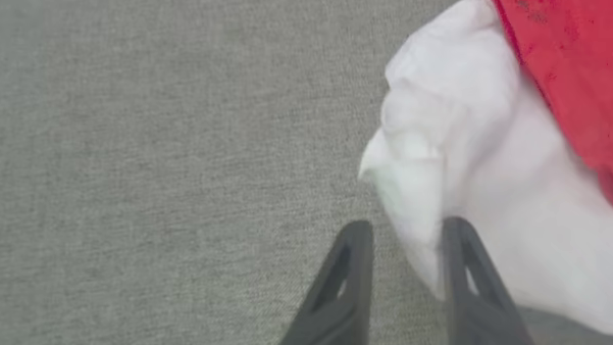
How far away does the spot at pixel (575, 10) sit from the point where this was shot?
18.3 centimetres.
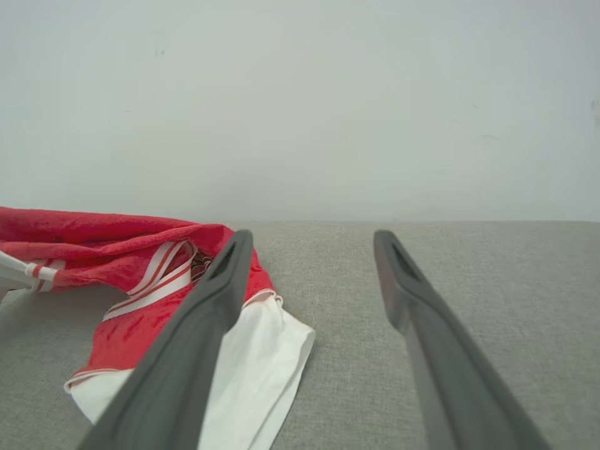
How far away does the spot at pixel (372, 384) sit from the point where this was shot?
19.7 centimetres.
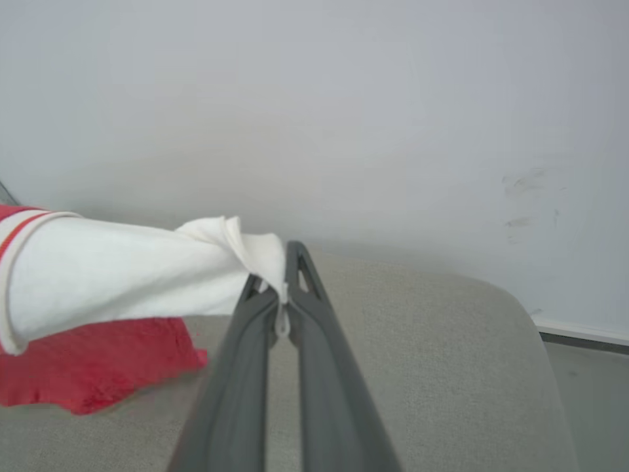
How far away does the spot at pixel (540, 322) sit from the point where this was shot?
80.6 centimetres.
